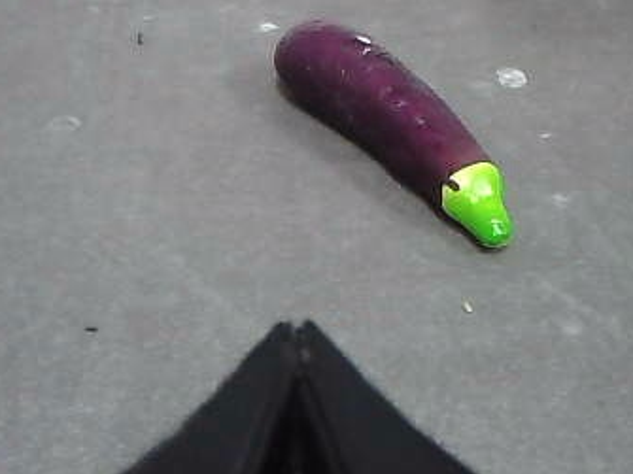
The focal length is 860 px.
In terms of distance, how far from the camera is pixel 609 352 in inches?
11.73

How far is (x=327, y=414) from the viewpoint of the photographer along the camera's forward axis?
9.9 cm

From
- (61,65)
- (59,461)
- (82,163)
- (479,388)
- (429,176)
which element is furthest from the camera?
(61,65)

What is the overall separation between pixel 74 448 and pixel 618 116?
30.1cm

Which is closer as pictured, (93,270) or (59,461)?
(59,461)

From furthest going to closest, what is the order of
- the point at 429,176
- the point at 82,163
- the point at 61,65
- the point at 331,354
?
the point at 61,65, the point at 82,163, the point at 429,176, the point at 331,354

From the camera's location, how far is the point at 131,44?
1.607ft

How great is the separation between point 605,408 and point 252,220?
0.505 ft

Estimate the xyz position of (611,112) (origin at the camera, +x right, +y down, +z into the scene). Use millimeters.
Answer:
(146, -62, 428)

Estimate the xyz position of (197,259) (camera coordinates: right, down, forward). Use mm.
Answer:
(-47, 9, 336)

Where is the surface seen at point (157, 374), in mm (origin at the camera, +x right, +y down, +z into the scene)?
(-53, 46, 289)

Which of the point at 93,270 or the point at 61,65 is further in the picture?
the point at 61,65

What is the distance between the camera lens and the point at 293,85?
1.384ft

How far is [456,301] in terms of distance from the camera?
0.318 meters

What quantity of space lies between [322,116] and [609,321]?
17.6cm

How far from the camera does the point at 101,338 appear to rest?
302 millimetres

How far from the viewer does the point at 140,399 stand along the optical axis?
0.919 ft

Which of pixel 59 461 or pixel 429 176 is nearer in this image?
pixel 59 461

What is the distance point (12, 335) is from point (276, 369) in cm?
21.7

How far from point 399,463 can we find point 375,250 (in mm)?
253

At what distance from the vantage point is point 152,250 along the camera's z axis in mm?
340

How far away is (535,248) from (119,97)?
0.741ft

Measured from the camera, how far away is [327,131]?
41.3 centimetres
